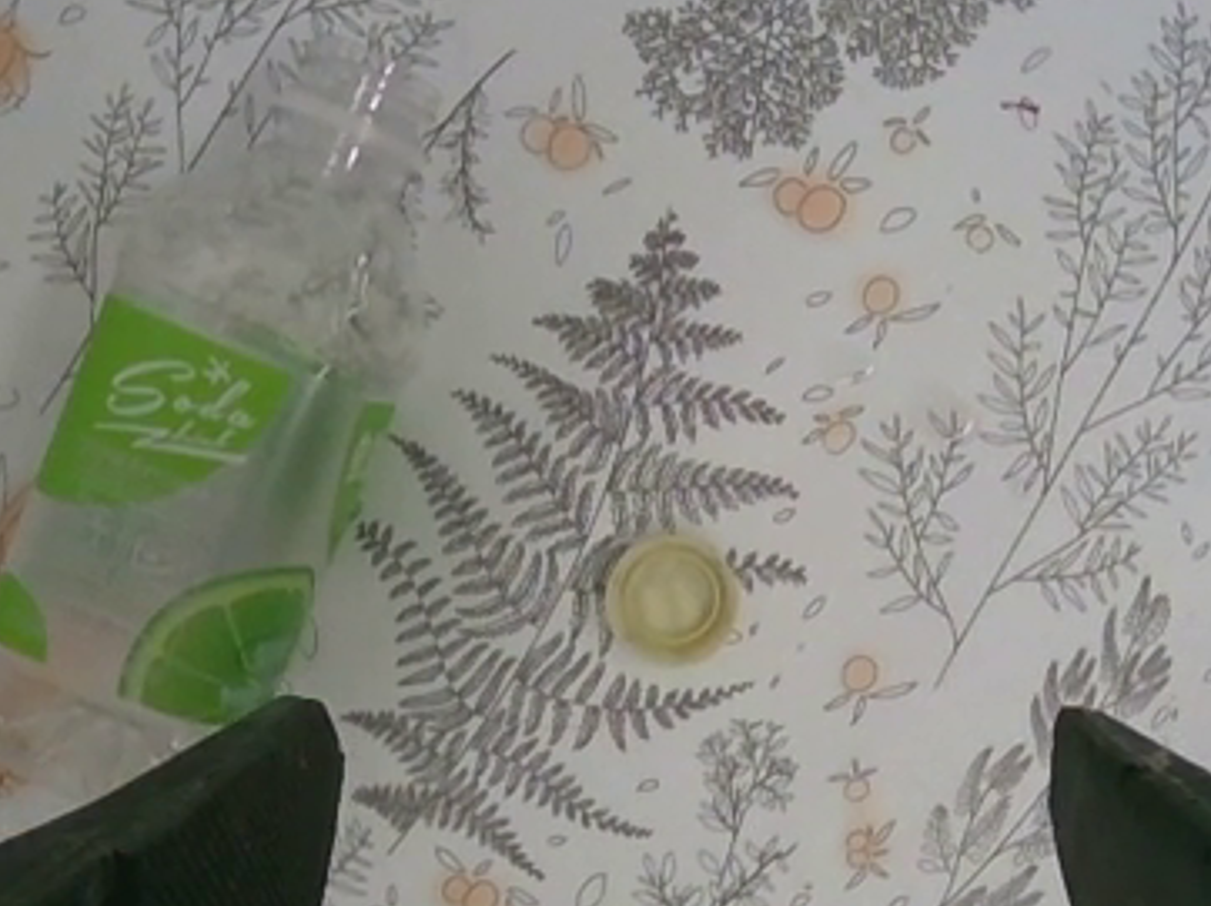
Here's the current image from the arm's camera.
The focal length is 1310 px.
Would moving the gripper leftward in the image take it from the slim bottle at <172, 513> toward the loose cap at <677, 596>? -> no
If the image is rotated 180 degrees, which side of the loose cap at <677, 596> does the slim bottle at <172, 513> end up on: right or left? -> right
